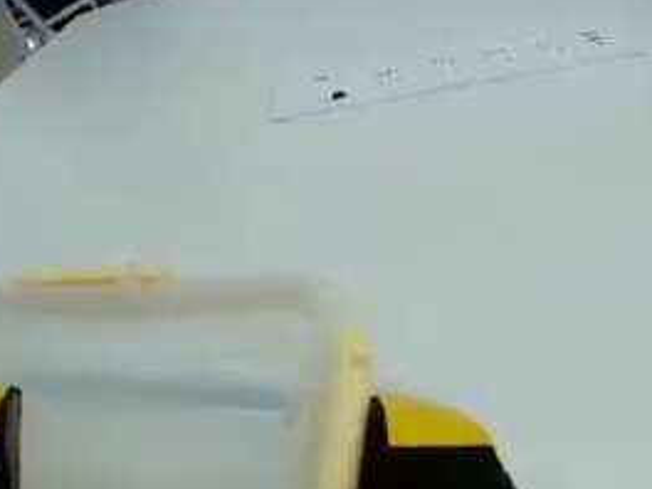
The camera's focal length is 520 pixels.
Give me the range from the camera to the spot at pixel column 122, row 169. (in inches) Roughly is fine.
Depth: 14 inches.
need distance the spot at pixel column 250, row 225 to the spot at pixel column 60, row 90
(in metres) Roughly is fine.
The distance is about 0.42 metres.
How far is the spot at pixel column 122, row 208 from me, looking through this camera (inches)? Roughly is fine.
I'd say 13 inches.
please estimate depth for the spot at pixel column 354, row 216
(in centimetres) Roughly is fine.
Looks like 27 centimetres.
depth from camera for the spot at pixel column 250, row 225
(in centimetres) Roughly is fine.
Maybe 28 centimetres.
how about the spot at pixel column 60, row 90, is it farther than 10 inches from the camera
Yes
